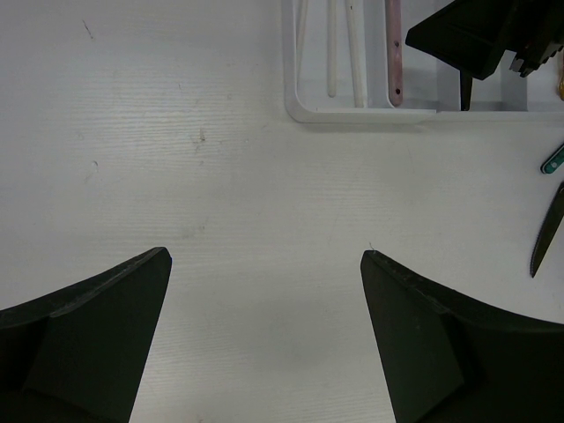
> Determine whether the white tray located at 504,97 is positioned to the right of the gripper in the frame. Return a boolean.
True
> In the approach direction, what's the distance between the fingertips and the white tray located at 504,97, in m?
0.257 metres.
